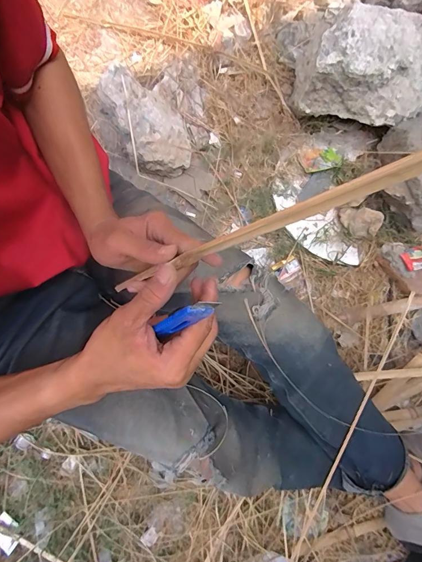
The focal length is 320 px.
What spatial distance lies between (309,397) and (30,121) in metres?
0.53

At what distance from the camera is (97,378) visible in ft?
0.93

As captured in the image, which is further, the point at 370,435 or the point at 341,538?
the point at 341,538

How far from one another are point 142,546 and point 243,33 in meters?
1.26

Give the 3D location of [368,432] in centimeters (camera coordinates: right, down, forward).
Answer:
(25.6, 24.5, 54.7)

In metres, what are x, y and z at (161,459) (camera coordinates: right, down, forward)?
(-0.074, 0.262, 0.486)

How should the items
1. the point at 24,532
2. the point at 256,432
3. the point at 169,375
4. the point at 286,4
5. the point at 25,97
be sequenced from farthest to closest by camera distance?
the point at 286,4
the point at 24,532
the point at 256,432
the point at 25,97
the point at 169,375

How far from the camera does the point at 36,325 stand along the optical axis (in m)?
0.42

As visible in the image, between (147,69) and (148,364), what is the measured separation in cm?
89.8

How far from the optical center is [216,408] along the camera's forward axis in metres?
0.51

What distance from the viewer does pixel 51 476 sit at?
667 mm

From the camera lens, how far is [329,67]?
672 millimetres

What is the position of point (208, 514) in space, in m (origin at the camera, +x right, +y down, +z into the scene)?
(-0.006, 0.459, 0.659)

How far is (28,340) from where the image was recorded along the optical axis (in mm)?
427

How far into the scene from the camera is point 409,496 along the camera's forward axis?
1.914 feet

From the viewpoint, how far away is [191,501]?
0.68 metres

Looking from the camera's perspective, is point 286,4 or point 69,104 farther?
point 286,4

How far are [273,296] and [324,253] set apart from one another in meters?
0.38

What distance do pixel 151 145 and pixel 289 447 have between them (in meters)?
0.69

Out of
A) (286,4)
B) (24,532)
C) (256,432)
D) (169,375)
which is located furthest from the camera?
(286,4)

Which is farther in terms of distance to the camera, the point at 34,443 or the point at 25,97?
the point at 34,443

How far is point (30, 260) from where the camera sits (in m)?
0.37

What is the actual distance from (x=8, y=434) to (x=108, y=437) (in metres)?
0.20
